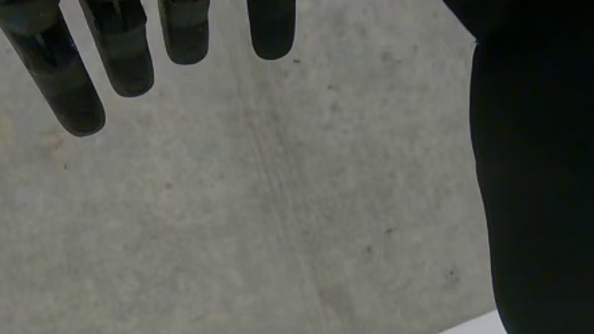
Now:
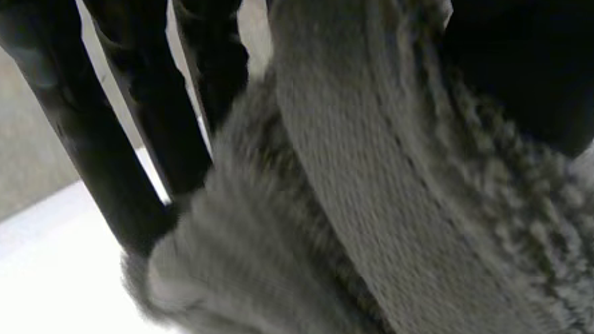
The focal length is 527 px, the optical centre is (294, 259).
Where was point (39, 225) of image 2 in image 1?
out of view
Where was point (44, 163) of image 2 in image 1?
out of view
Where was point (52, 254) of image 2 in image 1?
out of view
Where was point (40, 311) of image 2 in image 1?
out of view
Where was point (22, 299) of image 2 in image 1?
out of view
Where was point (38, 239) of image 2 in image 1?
out of view
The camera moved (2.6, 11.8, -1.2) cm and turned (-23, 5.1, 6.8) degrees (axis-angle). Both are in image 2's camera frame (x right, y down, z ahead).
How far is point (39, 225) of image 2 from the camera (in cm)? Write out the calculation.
Match in image 1: out of view, so can't triangulate
Depth by eye ~ 61.3 cm
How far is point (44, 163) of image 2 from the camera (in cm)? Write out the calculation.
Match in image 1: out of view, so can't triangulate
Depth by eye ~ 69.7 cm
